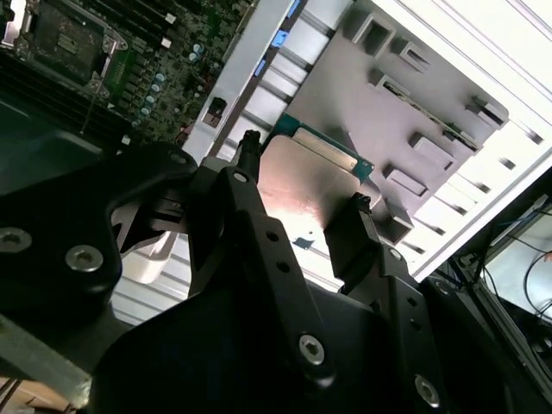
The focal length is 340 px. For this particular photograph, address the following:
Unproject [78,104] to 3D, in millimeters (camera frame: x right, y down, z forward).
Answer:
(-211, -108, 365)

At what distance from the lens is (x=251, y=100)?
1.265 ft

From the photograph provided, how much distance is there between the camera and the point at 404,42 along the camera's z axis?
33.1 cm

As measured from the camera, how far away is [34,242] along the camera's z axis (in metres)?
0.062

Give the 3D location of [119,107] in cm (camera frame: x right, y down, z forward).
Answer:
(-16.7, -10.6, 36.7)

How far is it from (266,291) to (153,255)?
0.789 feet

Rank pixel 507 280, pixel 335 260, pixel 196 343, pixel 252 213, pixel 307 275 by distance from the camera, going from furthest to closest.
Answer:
pixel 507 280 → pixel 307 275 → pixel 335 260 → pixel 252 213 → pixel 196 343

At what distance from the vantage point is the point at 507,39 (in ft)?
1.143

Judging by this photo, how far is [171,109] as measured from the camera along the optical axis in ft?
1.213

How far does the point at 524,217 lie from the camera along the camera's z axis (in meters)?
1.159

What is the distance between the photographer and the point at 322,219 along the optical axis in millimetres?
151

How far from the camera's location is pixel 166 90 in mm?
359

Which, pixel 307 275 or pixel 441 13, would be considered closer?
pixel 441 13

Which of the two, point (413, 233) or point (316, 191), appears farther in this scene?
point (413, 233)

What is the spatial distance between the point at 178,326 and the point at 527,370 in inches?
55.14

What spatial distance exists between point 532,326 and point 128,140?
210.1 cm

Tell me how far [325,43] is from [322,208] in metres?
0.269

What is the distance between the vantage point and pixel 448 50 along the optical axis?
1.161 feet

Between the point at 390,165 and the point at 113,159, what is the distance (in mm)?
374

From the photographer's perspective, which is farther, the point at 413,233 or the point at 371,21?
the point at 413,233

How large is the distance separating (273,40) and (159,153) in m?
0.156

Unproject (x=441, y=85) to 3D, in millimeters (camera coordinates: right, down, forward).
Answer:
(180, -130, 368)

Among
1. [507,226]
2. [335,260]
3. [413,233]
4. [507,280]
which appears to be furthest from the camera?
[507,280]
